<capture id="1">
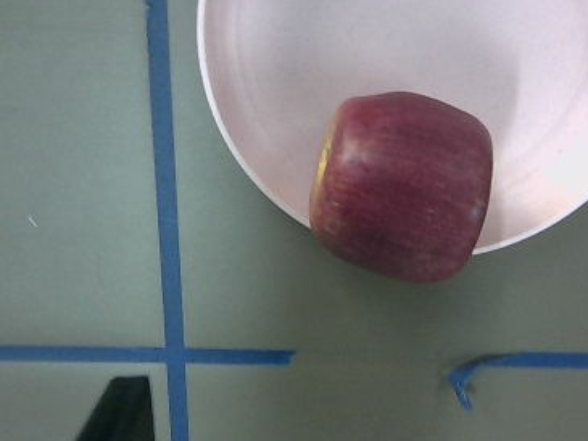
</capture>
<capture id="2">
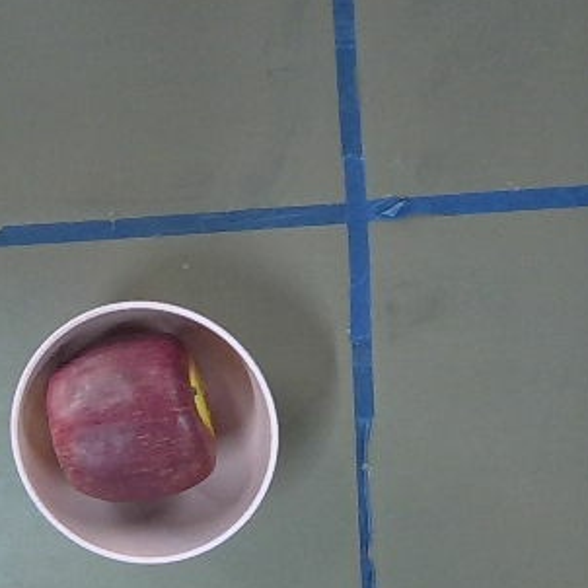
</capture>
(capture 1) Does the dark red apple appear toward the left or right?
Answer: right
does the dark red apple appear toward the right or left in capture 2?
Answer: left
